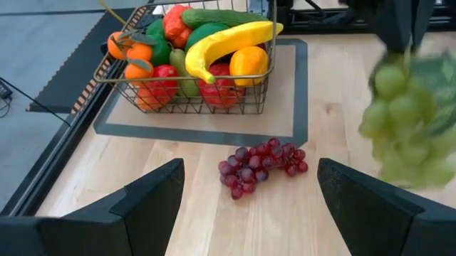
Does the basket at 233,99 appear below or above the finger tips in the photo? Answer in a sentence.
The basket at 233,99 appears above the finger tips in the photo.
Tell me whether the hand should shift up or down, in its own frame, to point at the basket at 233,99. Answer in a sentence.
In the tool frame, the vertical direction toward the basket at 233,99 is down.
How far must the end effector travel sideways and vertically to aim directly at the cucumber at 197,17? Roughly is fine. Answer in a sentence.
Centering the claw on the cucumber at 197,17 means moving it 7 cm left and 10 cm up.
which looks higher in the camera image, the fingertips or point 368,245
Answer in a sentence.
The fingertips are higher in the camera image.
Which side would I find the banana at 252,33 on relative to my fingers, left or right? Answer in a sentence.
Compared with the jaws, the banana is off to the right.
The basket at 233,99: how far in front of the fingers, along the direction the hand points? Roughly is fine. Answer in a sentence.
Depth-wise, along the approach, the basket lies in front of the fingers by 30 cm.
